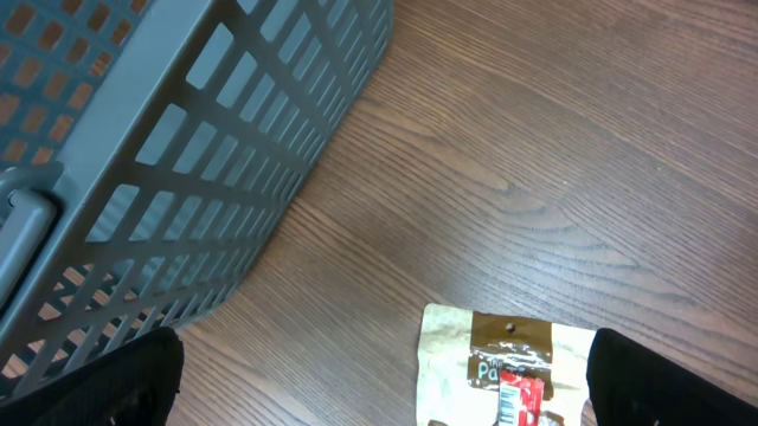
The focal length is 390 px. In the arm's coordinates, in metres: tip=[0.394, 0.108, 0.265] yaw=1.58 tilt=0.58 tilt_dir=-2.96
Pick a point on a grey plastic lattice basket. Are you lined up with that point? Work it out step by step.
Grey plastic lattice basket: pixel (178, 99)
Spot straight below the gripper: (411, 281)
Gap right in the image ≈ -0.078 m
Gap up in the image ≈ 0.080 m
Image right, in the arm's axes = (cos(yaw), sin(yaw)) = (cos(1.58), sin(1.58)) = (-0.009, 1.000)
Image up, in the arm's axes = (-sin(yaw), cos(yaw)) = (-1.000, -0.009)
Move = gap right × image right + gap up × image up = -0.078 × (-0.009, 1.000) + 0.080 × (-1.000, -0.009) = (-0.079, -0.079) m
New position = tip + move = (0.394, 0.108) + (-0.079, -0.079) = (0.315, 0.029) m
Distance to move = √((-0.079)² + (-0.079)²) = 0.112 m
Lined up (within 0.02 m)? 0.112 ≥ 0.02, so no
